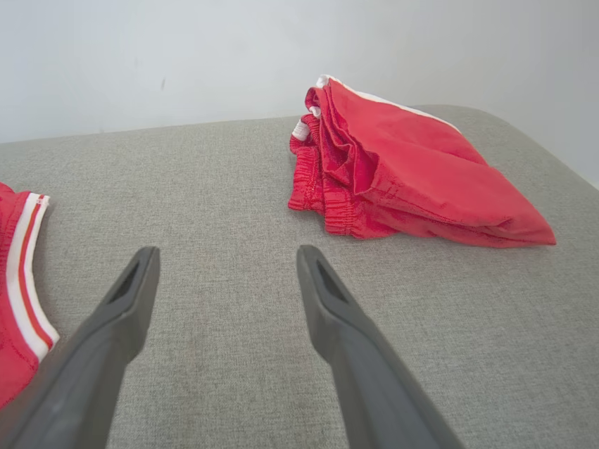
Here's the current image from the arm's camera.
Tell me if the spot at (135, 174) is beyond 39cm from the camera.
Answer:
no
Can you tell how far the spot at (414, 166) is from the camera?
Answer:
about 24.0cm
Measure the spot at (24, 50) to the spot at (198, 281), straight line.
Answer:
about 46.9cm
